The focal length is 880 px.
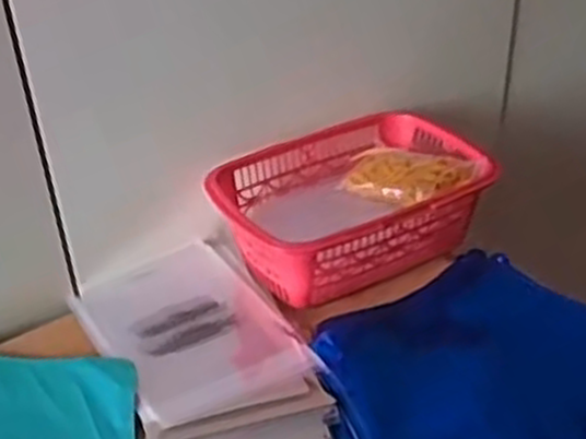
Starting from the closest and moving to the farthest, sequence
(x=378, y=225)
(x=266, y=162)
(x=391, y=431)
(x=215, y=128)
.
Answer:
(x=391, y=431), (x=378, y=225), (x=266, y=162), (x=215, y=128)

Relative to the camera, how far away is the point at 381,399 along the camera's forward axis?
0.600 m

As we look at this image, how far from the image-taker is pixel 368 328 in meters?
0.670

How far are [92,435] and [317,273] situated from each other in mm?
202

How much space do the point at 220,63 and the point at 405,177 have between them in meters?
0.209

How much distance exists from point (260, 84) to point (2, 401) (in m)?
0.380

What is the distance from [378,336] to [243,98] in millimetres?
294

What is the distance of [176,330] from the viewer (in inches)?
26.46

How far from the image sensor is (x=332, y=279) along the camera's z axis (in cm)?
67.5

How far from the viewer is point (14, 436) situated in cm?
58.9

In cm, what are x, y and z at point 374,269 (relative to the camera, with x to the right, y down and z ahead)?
(6.3, 3.9, 69.4)

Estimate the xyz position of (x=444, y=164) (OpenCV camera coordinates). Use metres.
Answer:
(0.124, -0.046, 0.736)

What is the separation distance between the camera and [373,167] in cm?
74.1

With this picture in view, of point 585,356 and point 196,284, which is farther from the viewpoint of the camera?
point 196,284

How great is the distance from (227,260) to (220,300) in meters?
0.048

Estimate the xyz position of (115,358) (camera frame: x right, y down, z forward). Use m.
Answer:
(-0.131, 0.103, 0.642)

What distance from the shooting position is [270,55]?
0.821 meters

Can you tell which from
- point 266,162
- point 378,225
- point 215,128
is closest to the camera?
point 378,225

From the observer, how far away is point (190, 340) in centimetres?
66.9

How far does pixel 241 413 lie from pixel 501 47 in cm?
47.0

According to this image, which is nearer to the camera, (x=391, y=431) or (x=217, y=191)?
(x=391, y=431)

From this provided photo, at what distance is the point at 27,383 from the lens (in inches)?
24.73
